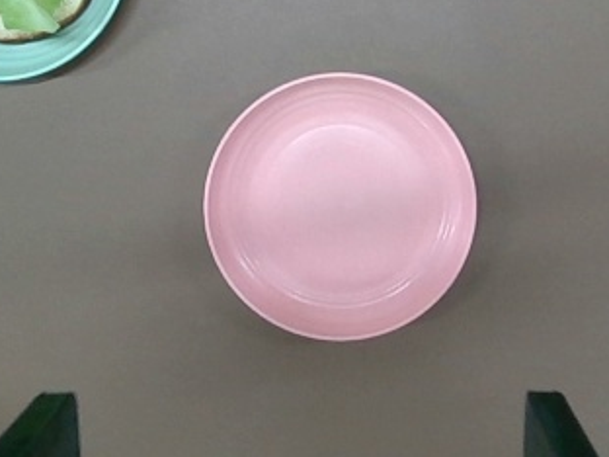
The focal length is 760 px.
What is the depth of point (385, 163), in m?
0.570
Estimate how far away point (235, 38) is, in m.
0.564
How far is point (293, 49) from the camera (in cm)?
56.5
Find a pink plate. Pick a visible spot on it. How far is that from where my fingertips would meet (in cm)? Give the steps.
Where the fingertips would meet: pixel (304, 409), depth ≈ 16.4 cm
Pink plate: pixel (338, 204), depth ≈ 57.2 cm
Forward = object depth - fingertip depth = 57.2 - 16.4 = 40.8 cm
Right of the fingertips ≈ 0.1 cm
Down from the fingertips ≈ -0.2 cm
Straight-line distance = √(forward² + right² + down²) = √(40.8² + 0.1² + (-0.2)²) = 40.8 cm
